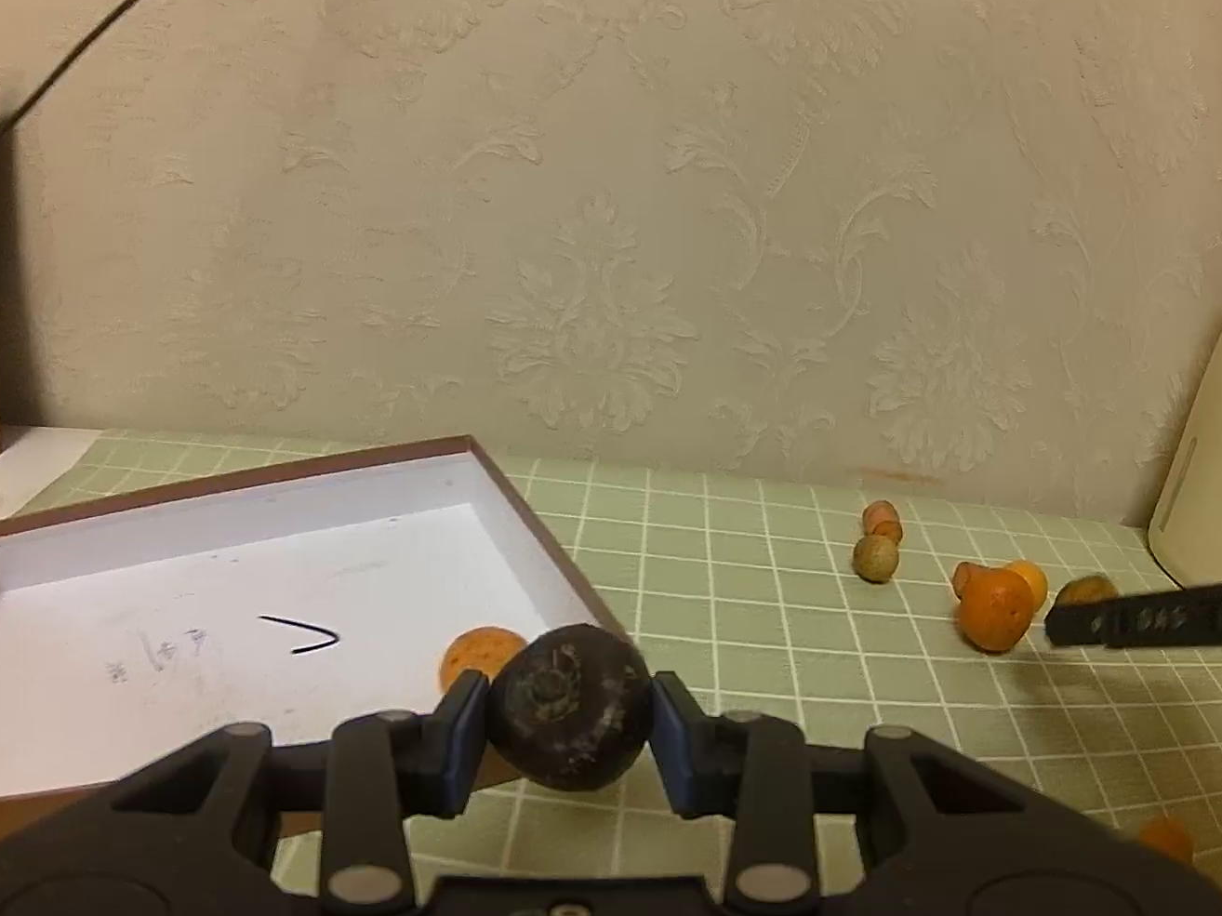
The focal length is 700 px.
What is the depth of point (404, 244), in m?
0.44
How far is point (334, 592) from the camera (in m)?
0.34
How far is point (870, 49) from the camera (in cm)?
33.8
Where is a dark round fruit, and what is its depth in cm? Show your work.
Location: (570, 707)
Endpoints: (505, 666), (640, 747)
Span in pixels = √((640 − 505)² + (747 − 666)²) = 157 px
True span ≈ 3.1 cm
Depth = focal length × true span ÷ span in pixels = 700 × 3.1 ÷ 157 = 13.8 cm
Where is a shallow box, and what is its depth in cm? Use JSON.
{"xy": [69, 644], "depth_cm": 28.3}
